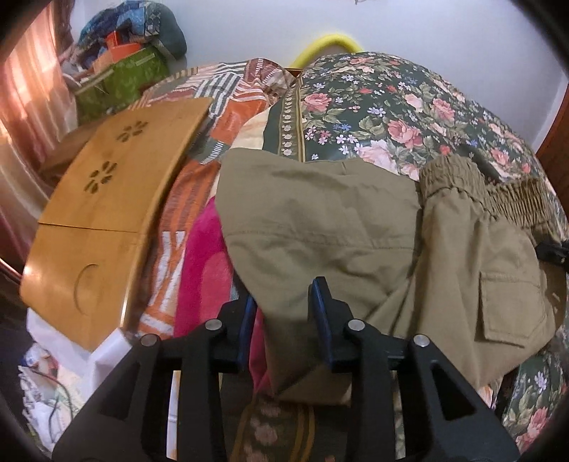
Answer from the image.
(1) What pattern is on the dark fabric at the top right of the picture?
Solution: It has a floral pattern with pink flowers and green leaves.
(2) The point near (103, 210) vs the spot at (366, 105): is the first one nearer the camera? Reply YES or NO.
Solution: YES
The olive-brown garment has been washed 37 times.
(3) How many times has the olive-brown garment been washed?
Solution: It has been washed 37 times.
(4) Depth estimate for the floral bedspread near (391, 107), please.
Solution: 29 cm
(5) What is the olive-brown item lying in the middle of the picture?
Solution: A piece of clothing
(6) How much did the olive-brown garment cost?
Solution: I can't tell the garment's price from the photo.
